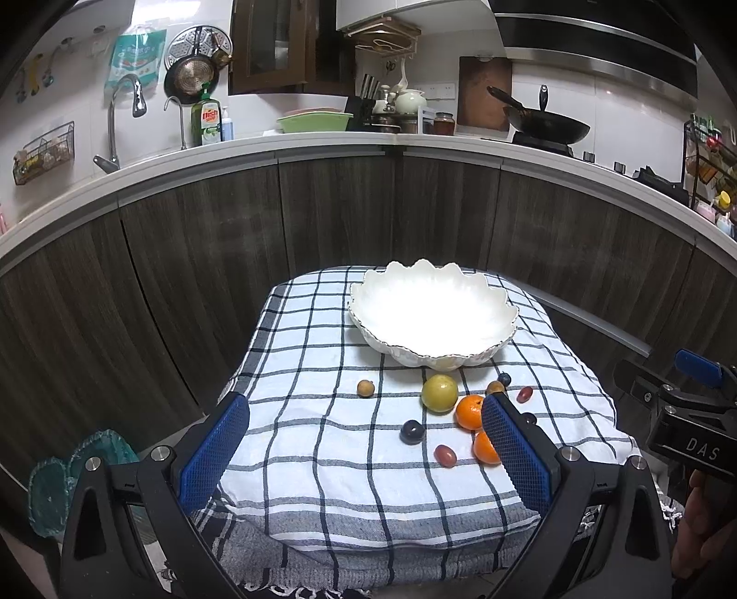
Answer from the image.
Input: Give me the width of the green-yellow fruit, please. Measure in mm.
Output: Roughly 46 millimeters
Input: distance camera the green-yellow fruit
Measure in mm.
Output: Roughly 328 millimeters
